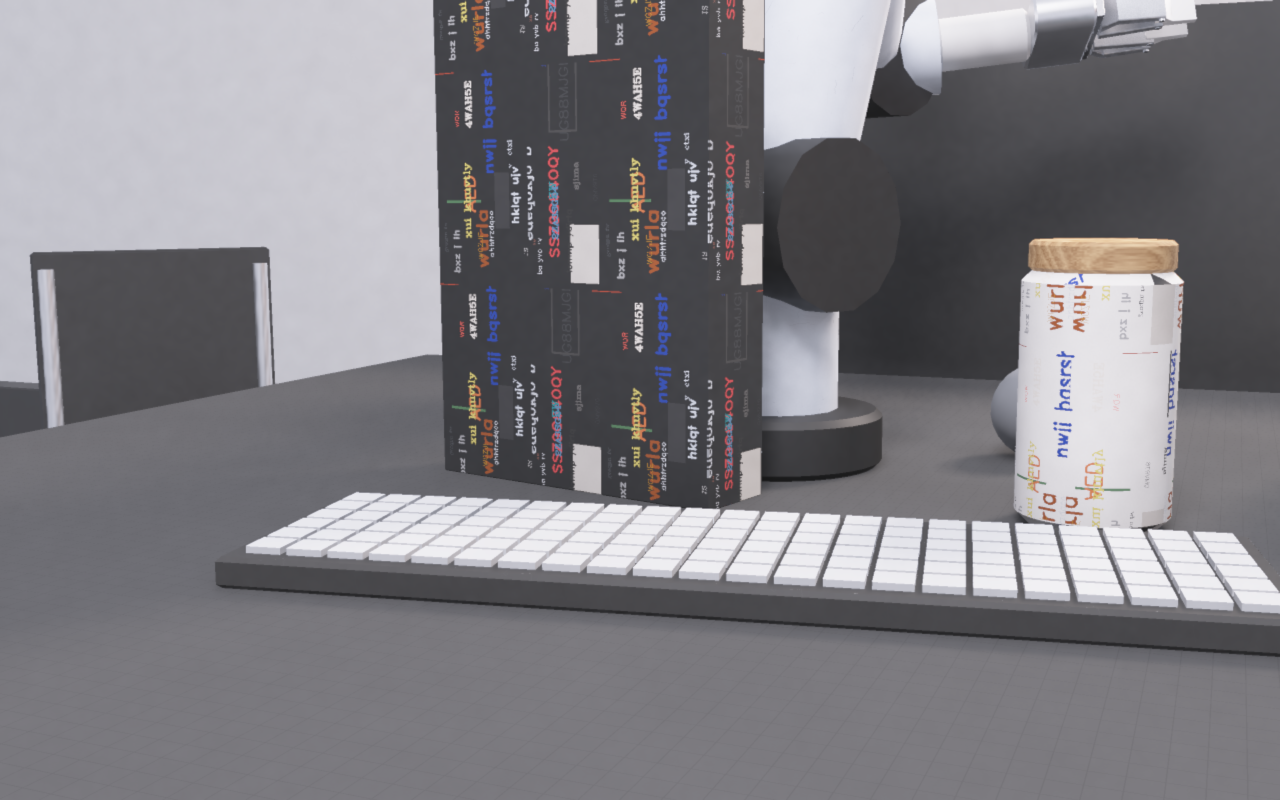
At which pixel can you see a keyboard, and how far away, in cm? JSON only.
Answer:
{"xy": [782, 570], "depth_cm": 54.7}

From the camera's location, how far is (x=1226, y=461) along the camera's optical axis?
856 mm

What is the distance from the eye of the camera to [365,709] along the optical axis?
44.6cm

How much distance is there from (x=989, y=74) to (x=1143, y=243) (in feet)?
2.254

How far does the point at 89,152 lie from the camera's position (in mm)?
4635

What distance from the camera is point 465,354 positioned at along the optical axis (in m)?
0.818

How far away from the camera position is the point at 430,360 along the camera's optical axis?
4.657ft

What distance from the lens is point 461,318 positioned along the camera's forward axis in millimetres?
817

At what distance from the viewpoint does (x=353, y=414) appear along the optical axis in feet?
3.487

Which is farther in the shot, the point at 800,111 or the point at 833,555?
the point at 800,111

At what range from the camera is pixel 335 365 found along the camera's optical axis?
458.0cm

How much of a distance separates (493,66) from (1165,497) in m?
0.427

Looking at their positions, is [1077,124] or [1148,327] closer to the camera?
[1148,327]

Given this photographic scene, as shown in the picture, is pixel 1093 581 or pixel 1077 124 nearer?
pixel 1093 581

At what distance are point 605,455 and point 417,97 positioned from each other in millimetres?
3833

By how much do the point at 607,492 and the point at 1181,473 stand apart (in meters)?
0.346

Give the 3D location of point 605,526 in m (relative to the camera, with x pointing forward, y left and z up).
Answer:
(0.622, 0.016, -0.057)

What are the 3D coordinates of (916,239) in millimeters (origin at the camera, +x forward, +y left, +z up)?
(1334, -268, 156)
